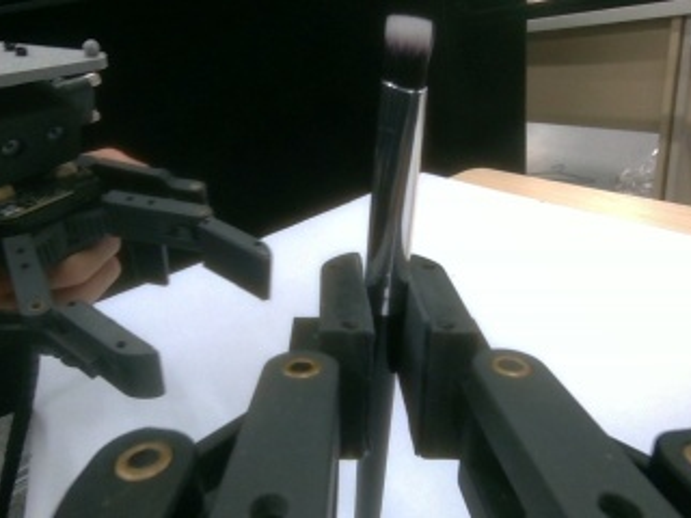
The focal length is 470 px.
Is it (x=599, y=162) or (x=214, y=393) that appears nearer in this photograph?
(x=214, y=393)

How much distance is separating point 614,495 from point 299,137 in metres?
1.066

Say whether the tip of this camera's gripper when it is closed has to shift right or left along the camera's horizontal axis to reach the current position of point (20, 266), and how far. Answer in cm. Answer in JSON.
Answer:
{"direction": "left", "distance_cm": 12.9}

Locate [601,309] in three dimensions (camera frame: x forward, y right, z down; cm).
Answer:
(32.4, 17.5, 3.5)

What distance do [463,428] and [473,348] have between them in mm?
14

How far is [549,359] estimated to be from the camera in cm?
29.3

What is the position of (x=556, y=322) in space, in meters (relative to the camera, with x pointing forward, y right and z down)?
(0.321, 0.143, 0.043)

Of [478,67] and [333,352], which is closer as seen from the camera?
[333,352]

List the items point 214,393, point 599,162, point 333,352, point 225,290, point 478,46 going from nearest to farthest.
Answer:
1. point 333,352
2. point 214,393
3. point 225,290
4. point 478,46
5. point 599,162

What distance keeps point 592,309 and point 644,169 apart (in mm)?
1859

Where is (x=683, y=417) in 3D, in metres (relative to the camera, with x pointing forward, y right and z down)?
(0.239, 0.170, 0.080)

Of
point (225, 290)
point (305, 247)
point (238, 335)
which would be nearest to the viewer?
point (238, 335)

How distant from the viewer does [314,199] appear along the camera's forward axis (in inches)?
44.87

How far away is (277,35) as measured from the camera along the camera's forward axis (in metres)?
0.977

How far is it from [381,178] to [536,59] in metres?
1.900

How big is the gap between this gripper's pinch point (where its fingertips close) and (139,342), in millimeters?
81

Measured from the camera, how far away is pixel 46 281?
170mm

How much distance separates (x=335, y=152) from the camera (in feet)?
3.748

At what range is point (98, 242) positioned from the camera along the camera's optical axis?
23.2 centimetres

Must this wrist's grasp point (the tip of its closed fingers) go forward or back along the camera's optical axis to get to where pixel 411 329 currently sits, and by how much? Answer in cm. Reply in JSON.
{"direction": "back", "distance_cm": 2.6}

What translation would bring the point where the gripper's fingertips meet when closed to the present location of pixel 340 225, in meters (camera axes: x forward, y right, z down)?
(0.426, -0.013, -0.045)

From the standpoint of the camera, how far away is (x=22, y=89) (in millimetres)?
196

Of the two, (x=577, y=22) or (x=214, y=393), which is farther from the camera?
(x=577, y=22)

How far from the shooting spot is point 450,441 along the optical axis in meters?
0.081

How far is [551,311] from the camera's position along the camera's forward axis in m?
0.333

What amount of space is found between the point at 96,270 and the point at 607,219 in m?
0.419

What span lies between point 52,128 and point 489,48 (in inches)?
51.29
